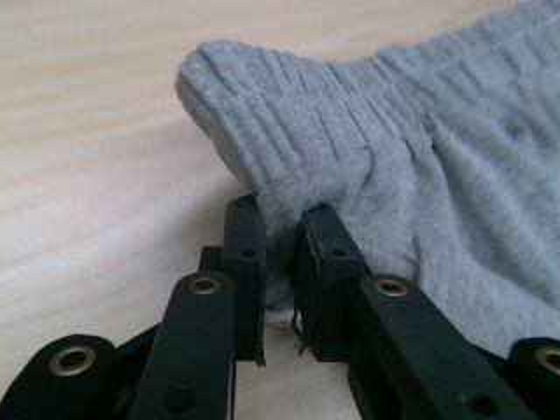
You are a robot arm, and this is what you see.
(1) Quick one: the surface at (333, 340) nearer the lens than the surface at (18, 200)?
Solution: Yes.
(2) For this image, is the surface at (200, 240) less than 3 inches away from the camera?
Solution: No.
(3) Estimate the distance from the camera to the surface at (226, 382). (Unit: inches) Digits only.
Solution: 2.0
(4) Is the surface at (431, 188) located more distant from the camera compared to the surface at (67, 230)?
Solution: Yes.
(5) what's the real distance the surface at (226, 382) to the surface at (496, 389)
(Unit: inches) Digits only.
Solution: 1.4
